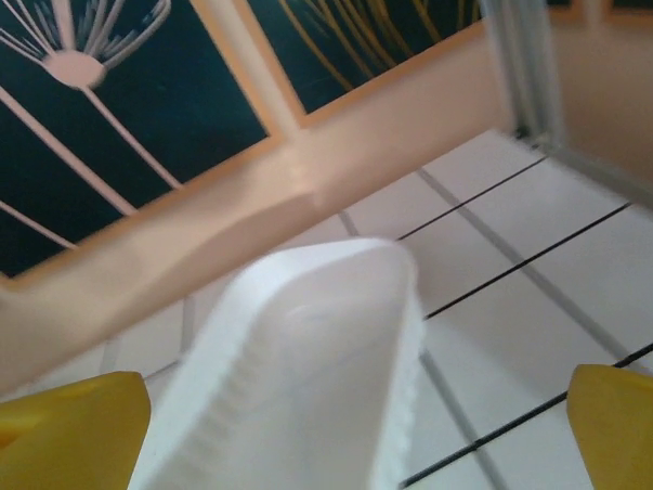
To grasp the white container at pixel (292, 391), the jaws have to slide left.
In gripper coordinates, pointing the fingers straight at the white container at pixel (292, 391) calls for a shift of 4 cm to the left and 18 cm down.
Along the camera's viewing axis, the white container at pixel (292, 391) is 33 cm out.
